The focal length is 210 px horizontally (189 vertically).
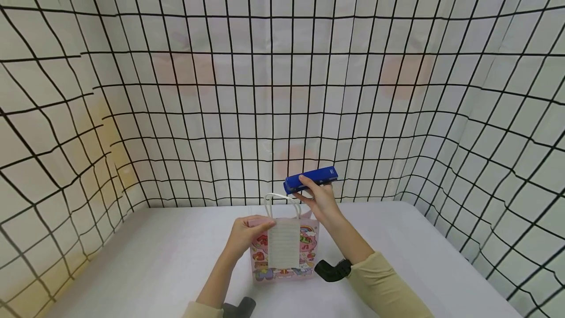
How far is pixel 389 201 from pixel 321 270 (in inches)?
21.57

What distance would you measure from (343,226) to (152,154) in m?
0.620

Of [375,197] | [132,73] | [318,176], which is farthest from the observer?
[375,197]

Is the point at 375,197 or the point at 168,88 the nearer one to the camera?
the point at 168,88

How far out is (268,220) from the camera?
436 millimetres

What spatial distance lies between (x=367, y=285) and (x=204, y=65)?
638 mm

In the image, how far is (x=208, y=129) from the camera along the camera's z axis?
643 millimetres

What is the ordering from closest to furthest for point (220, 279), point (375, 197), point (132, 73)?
point (220, 279), point (132, 73), point (375, 197)

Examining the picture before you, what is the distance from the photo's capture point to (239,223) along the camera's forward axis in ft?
1.398

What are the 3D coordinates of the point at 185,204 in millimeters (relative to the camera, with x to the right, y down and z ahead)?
(-334, 179, 773)

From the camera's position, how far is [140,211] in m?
0.728

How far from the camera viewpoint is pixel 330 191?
0.429m

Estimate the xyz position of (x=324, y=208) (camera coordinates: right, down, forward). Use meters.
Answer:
(0.088, 0.102, 0.401)

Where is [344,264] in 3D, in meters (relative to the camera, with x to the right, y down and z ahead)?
(0.115, 0.202, 0.370)

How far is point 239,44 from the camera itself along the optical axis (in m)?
0.540

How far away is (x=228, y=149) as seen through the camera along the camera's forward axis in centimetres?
68.4

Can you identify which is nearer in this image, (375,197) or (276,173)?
(276,173)

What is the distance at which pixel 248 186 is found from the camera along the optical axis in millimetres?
743

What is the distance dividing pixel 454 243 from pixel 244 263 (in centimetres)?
64.2

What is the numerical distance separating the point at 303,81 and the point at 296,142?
201mm

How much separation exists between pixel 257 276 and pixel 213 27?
26.42 inches

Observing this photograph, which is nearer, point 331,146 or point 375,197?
point 331,146

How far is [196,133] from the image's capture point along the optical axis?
2.116ft
